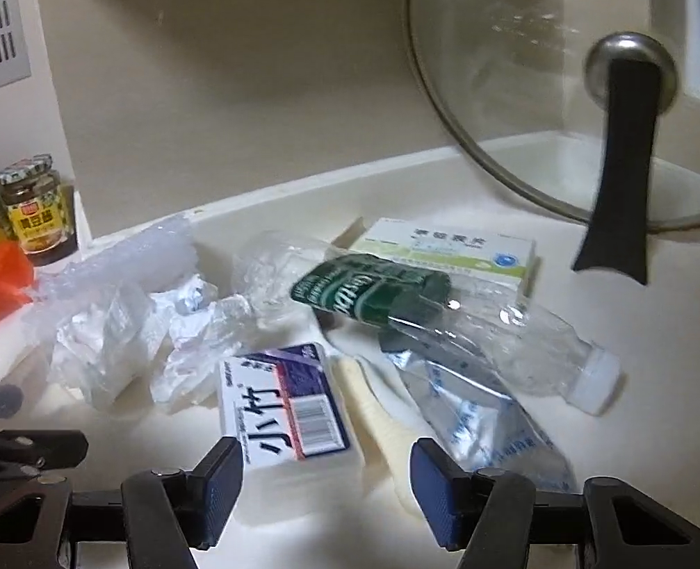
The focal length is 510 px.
foreground pick, the spot at (407, 310) vs the spot at (263, 211) = spot at (407, 310)
the spot at (354, 142) depth beyond the spot at (393, 516) (centimetres) = 20.3
camera proximity the spot at (501, 133) vs the spot at (149, 171) = spot at (149, 171)
distance the spot at (354, 142) to the spot at (393, 516) (centimetres) = 28.9
camera depth of the spot at (408, 162) (centimetres) = 42.0
